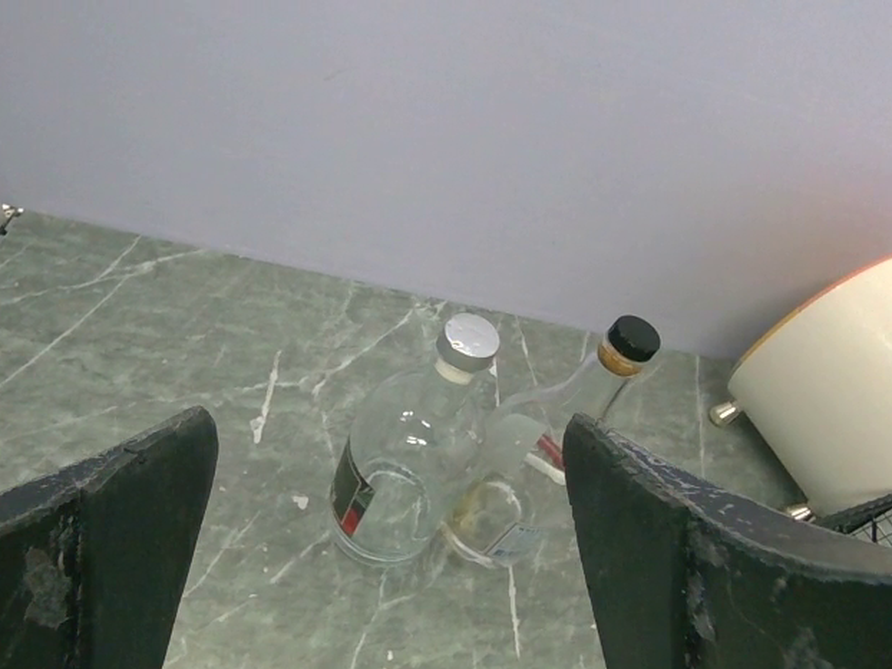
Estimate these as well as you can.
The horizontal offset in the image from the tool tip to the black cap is 5.0 in right.
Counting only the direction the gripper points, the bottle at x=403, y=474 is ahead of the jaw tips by 4.3 in.
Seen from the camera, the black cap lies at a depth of 13.7 in.
